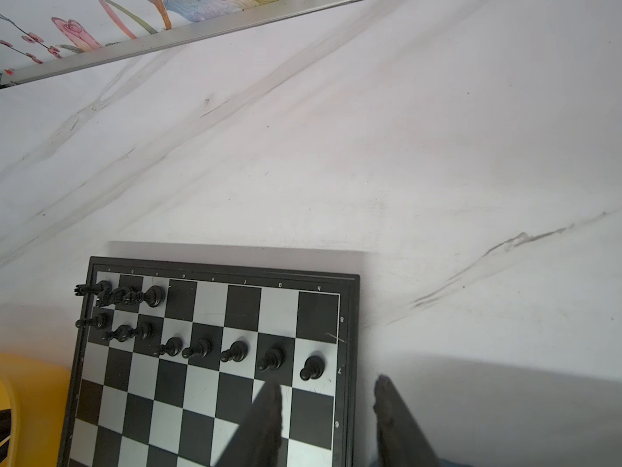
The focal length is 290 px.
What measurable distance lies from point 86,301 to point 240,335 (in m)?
0.20

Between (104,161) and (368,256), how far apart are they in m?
0.37

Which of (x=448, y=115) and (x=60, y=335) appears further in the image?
(x=60, y=335)

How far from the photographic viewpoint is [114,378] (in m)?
0.31

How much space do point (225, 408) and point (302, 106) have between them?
0.27m

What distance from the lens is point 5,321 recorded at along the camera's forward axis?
1.424ft

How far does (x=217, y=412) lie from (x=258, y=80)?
0.31m

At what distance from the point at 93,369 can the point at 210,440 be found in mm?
162

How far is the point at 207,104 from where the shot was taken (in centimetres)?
34.2

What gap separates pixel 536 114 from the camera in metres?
0.21

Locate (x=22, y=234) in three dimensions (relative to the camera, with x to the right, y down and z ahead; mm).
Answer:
(-417, 1, 447)

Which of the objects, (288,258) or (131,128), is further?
(131,128)

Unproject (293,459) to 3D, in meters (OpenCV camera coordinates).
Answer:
(-0.013, 0.162, 0.231)

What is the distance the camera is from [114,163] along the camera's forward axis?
391 mm

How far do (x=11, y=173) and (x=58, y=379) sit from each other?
335 mm

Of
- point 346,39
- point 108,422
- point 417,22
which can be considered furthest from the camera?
point 108,422

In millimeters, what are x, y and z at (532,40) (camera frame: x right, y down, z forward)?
(175, -142, 218)

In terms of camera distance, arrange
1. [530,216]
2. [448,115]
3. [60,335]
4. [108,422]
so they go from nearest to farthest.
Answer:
[530,216] → [448,115] → [108,422] → [60,335]

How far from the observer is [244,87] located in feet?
1.06

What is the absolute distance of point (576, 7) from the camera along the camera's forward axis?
0.21m

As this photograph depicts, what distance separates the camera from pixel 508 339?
0.664 feet

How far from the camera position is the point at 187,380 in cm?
27.8

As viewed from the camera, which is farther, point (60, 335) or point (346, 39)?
point (60, 335)
